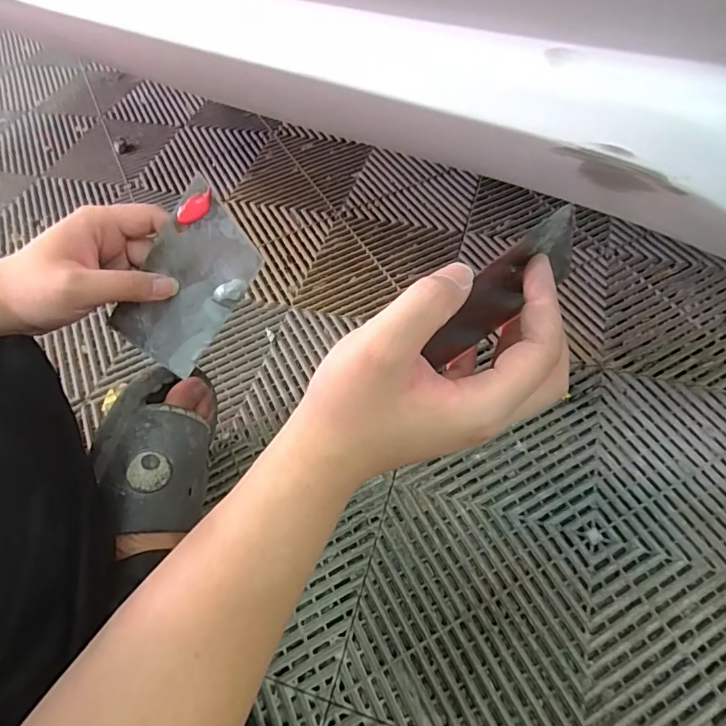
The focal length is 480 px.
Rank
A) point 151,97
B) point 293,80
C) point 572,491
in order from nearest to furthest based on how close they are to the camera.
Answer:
point 293,80 → point 572,491 → point 151,97

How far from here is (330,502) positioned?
0.230 meters

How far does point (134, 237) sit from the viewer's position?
36.6cm

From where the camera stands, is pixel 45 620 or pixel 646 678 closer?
pixel 45 620

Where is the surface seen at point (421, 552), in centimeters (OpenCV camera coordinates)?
(5.8, 18.8, 48.0)

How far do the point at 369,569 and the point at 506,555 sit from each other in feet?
0.440

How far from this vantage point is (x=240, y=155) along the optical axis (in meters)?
0.928

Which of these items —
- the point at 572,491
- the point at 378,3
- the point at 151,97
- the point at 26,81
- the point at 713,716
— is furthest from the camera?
the point at 26,81

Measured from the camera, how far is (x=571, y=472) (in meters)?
0.506

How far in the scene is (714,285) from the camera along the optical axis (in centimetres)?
61.6

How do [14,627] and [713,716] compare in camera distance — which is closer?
[14,627]

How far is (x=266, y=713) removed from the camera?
417mm

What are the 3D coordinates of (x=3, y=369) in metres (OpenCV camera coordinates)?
(-0.280, 0.005, 0.376)

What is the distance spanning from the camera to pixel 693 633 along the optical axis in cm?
41.6

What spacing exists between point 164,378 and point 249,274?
0.190m

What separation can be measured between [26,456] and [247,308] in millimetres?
369

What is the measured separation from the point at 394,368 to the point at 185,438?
12.67 inches

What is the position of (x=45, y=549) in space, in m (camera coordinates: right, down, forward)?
(-0.233, 0.137, 0.354)

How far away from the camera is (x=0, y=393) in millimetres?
361

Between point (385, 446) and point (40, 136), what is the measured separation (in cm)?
121.2

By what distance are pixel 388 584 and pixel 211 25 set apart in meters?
0.464

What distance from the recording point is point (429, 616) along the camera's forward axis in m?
0.447

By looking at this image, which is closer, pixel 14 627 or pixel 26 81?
pixel 14 627
